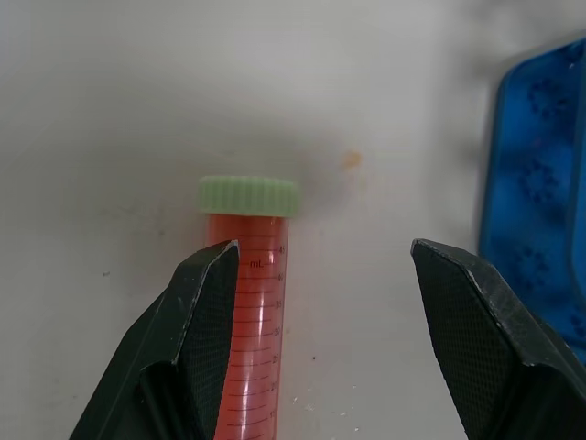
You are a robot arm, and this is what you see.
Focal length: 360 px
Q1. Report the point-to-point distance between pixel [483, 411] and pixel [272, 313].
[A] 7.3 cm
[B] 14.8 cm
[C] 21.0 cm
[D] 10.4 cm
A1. A

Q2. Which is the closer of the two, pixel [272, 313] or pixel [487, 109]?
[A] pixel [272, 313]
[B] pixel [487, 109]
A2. A

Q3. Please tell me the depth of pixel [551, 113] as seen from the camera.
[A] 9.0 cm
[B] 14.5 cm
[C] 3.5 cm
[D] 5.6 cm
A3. B

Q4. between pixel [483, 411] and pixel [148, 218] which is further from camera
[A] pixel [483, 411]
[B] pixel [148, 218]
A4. B

